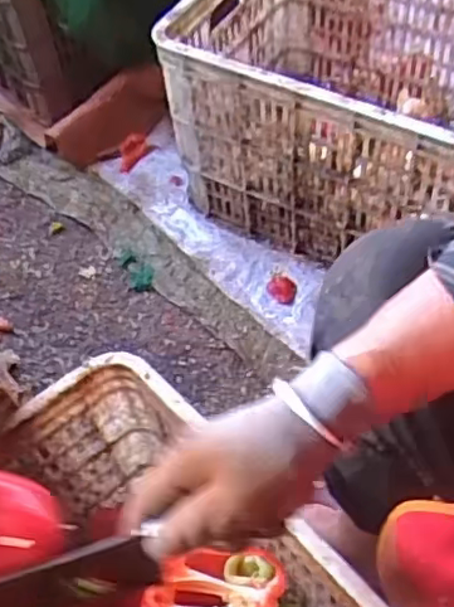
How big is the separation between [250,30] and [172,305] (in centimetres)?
45.3

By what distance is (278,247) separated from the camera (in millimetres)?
1110

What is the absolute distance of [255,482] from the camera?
0.374 meters

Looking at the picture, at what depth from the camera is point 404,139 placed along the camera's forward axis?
85.4 centimetres

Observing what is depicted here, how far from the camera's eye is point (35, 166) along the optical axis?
4.322ft

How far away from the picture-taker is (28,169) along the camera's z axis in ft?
4.327

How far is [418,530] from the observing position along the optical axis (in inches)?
20.48

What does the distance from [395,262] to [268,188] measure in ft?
2.006

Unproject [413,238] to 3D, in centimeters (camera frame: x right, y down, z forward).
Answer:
(12.0, -3.9, 46.5)

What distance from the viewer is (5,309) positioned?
110.8 centimetres

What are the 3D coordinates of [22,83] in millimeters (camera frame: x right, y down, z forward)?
(-368, -384, 1376)

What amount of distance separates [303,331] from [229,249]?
0.193 metres

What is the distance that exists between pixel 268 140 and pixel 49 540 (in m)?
0.699

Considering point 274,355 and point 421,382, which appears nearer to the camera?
point 421,382

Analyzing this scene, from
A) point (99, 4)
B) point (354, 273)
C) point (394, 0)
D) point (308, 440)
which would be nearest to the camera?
point (308, 440)

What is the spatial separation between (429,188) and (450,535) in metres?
0.505

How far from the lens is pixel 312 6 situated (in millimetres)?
1215

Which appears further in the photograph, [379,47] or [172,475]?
[379,47]

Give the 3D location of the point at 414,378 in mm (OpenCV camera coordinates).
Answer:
(106, 43, 395)

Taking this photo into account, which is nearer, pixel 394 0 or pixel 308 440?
pixel 308 440

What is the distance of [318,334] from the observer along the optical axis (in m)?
0.501

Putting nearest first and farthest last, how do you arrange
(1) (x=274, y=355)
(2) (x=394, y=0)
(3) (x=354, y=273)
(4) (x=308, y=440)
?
(4) (x=308, y=440)
(3) (x=354, y=273)
(1) (x=274, y=355)
(2) (x=394, y=0)

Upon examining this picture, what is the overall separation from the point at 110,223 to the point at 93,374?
0.575 m
